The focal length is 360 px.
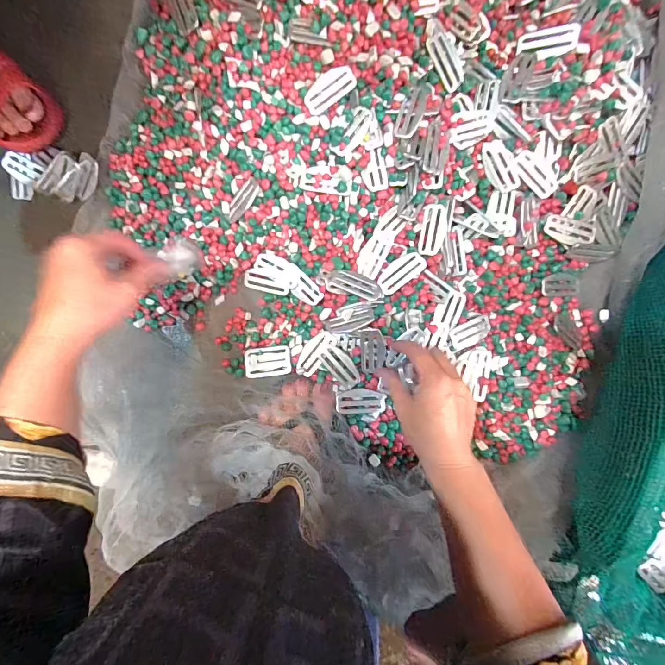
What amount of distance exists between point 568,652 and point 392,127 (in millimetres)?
480

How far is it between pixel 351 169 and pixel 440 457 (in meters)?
0.33

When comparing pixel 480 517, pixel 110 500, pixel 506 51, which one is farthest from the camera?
pixel 110 500

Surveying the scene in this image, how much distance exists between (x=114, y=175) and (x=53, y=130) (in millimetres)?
89

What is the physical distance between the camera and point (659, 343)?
379 millimetres

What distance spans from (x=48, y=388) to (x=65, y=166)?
30.1 centimetres

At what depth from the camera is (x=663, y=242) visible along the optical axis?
408 millimetres

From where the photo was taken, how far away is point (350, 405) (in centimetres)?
44.1

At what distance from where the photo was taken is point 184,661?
4.72 inches

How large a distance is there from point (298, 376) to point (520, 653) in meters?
0.31

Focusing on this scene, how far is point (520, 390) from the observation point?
0.43 meters

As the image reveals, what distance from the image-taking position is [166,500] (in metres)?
0.46

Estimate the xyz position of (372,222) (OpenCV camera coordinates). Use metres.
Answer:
(0.049, -0.135, 0.445)

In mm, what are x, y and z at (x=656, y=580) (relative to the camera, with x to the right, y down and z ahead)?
(360, 275, 402)

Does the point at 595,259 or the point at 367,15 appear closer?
the point at 367,15

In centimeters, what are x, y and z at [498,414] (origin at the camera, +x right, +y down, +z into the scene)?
(20.4, 10.1, 44.5)

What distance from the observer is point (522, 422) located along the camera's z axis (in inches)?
17.67

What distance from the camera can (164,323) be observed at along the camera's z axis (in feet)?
1.52

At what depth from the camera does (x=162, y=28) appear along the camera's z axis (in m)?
0.42

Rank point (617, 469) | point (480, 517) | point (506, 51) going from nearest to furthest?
point (480, 517) < point (617, 469) < point (506, 51)

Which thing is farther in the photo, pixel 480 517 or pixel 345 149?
pixel 345 149

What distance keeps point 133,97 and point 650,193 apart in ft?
2.02

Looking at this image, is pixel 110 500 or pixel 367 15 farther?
pixel 110 500
